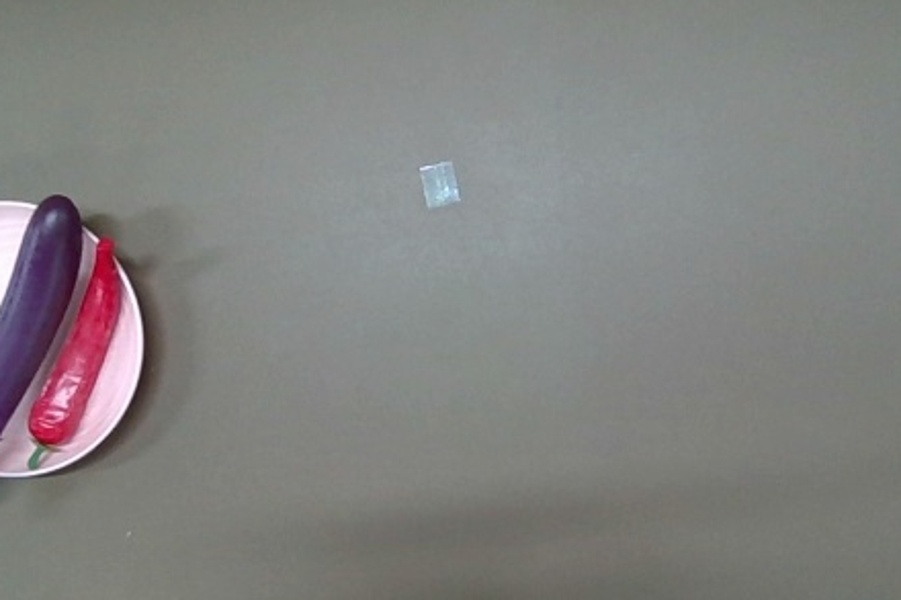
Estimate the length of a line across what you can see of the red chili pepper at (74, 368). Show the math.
True size ≈ 15.7 cm
Endpoints: (34, 467), (116, 266)
Size in the image = √((116 - 34)² + (467 - 266)²) = 217 px
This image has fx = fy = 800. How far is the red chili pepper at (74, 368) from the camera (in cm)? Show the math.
Distance = focal length · true size / size in the image = 800 · 15.7 / 217 = 57.9 cm
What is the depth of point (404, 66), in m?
0.57
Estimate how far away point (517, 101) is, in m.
0.56
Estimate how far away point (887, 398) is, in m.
0.56
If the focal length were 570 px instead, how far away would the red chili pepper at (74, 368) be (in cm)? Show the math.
Distance = focal length · true size / size in the image = 570 · 15.7 / 217 = 41.2 cm
